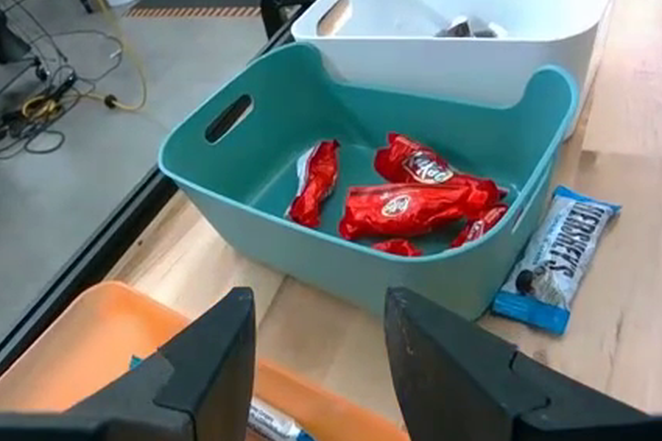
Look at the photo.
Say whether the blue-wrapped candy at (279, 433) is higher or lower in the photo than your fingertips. The blue-wrapped candy at (279, 433) is lower in the photo.
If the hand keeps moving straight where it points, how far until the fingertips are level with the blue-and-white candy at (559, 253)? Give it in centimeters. Still 13.3 cm.
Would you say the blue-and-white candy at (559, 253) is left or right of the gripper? That's right.
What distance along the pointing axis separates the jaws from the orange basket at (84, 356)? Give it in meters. Around 0.121 m to go.
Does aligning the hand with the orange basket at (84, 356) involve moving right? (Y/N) N
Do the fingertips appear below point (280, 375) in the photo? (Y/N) N.
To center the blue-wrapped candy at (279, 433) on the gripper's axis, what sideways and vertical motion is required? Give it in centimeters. The alignment correction needed for the blue-wrapped candy at (279, 433) in the gripper's frame is 0.9 cm to the left and 10.2 cm down.
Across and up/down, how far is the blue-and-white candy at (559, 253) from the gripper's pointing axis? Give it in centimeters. Move 13.1 cm to the right and 4.5 cm down.
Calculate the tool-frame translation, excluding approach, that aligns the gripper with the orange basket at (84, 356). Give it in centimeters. The in-plane displacement from the gripper axis to the orange basket at (84, 356) amounts to 10.8 cm to the left and 9.8 cm down.
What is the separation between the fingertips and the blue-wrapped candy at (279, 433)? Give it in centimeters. Around 12.5 cm, I'd say.
